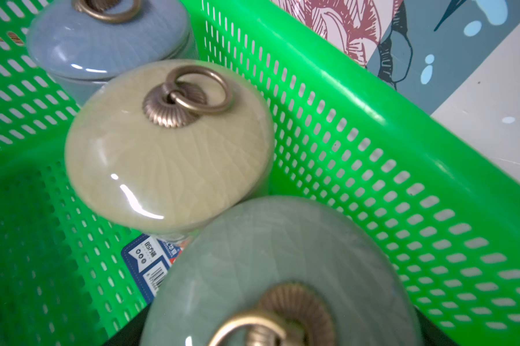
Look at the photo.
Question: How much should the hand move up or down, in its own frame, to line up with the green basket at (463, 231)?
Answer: 2.9 centimetres up

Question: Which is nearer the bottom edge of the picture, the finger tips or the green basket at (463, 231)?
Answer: the finger tips

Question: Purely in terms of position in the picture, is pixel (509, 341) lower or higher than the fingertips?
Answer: lower

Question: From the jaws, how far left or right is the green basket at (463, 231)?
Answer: 7.8 centimetres right

